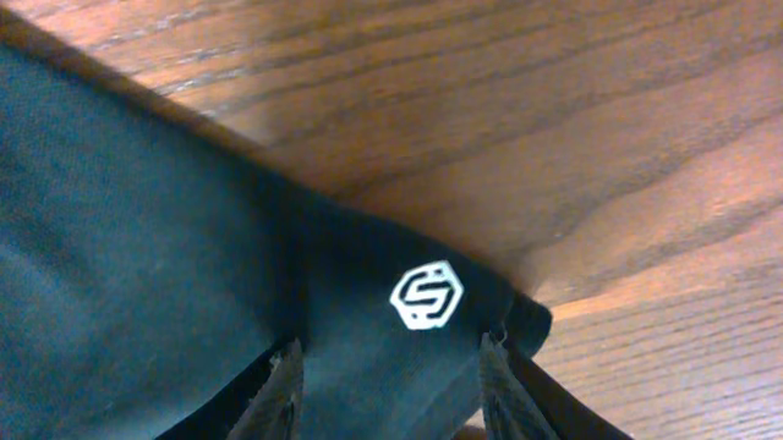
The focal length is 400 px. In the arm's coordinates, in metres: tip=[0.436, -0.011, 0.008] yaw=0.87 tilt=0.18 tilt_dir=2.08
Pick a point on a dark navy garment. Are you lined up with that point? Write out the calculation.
Dark navy garment: at (180, 262)
Going straight down, the gripper lands at: (385, 352)
Offset right in the image ~ -0.049 m
Offset up in the image ~ 0.024 m
Image right, in the arm's axes = (cos(yaw), sin(yaw)) = (cos(0.87), sin(0.87)) = (0.645, 0.764)
Image up, in the arm's axes = (-sin(yaw), cos(yaw)) = (-0.764, 0.645)
Move = offset right * image right + offset up * image up = -0.049 * (0.645, 0.764) + 0.024 * (-0.764, 0.645) = (-0.050, -0.022) m
Goal = tip + move = (0.436, -0.011) + (-0.050, -0.022) = (0.386, -0.033) m
Distance to move = sqrt((-0.050)**2 + (-0.022)**2) = 0.055 m
Lined up (within 0.02 m)? 0.055 >= 0.02, so no
